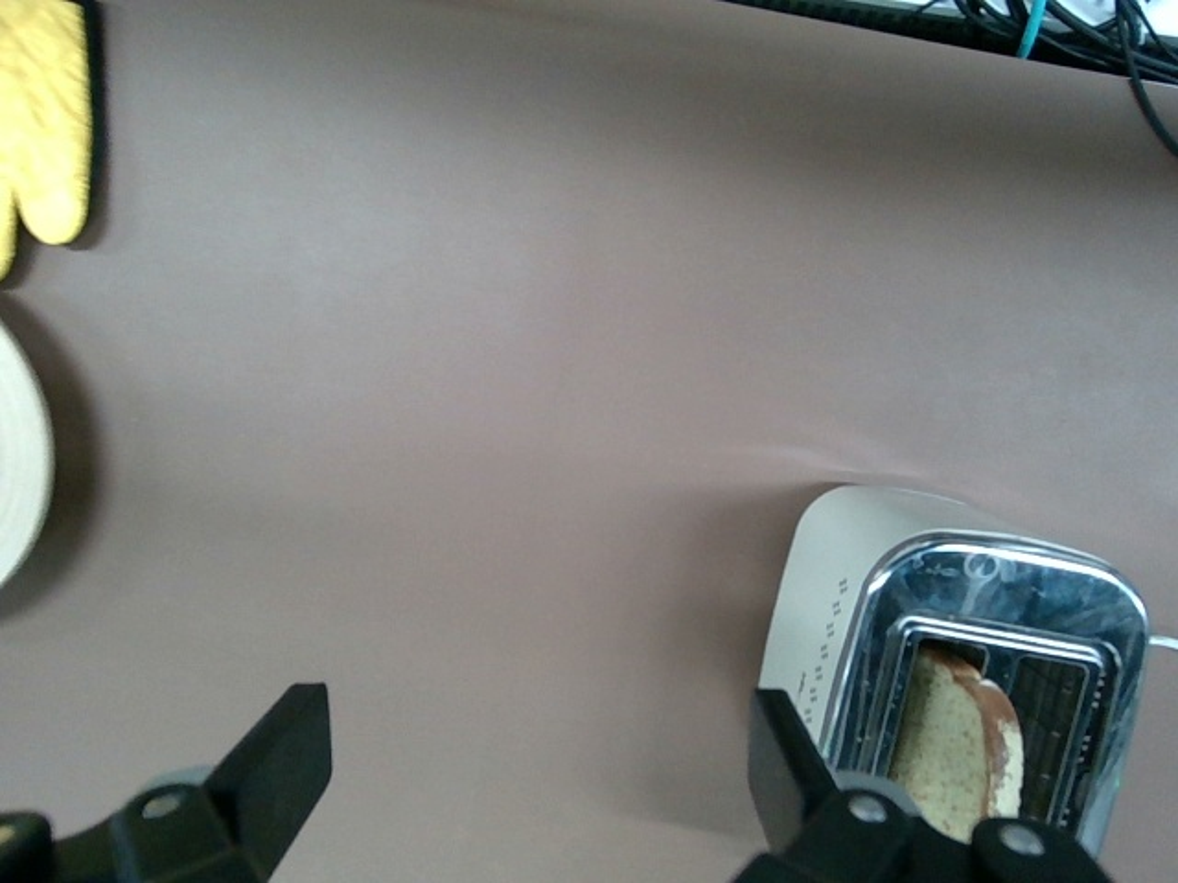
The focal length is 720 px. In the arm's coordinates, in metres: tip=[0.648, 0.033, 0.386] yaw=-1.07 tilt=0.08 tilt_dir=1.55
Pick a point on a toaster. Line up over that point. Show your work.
Toaster: pixel (893, 571)
Going straight down, the gripper lands at: (607, 483)
Error right in the image ~ 0.152 m
Error up in the image ~ -0.022 m
Image right, in the arm's axes = (cos(yaw), sin(yaw)) = (cos(-1.07), sin(-1.07)) = (0.480, -0.877)
Image up, in the arm's axes = (-sin(yaw), cos(yaw)) = (0.877, 0.480)
Move = error right * image right + error up * image up = 0.152 * (0.480, -0.877) + (-0.022) * (0.877, 0.480) = (0.054, -0.144) m
Target = tip + move = (0.648, 0.033) + (0.054, -0.144) = (0.702, -0.111) m
Length of the move = sqrt(0.054**2 + (-0.144)**2) = 0.154 m
Lined up to begin with (within 0.02 m)? 0.154 >= 0.02, so no
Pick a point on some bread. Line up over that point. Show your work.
Bread: pixel (959, 744)
Going straight down, the gripper lands at: (607, 483)
Error right in the image ~ 0.180 m
Error up in the image ~ -0.104 m
Image right, in the arm's axes = (cos(yaw), sin(yaw)) = (cos(-1.07), sin(-1.07)) = (0.480, -0.877)
Image up, in the arm's axes = (-sin(yaw), cos(yaw)) = (0.877, 0.480)
Move = error right * image right + error up * image up = 0.180 * (0.480, -0.877) + (-0.104) * (0.877, 0.480) = (-0.005, -0.208) m
Target = tip + move = (0.648, 0.033) + (-0.005, -0.208) = (0.643, -0.175) m
Length of the move = sqrt((-0.005)**2 + (-0.208)**2) = 0.208 m
Lined up to begin with (within 0.02 m)? 0.208 >= 0.02, so no
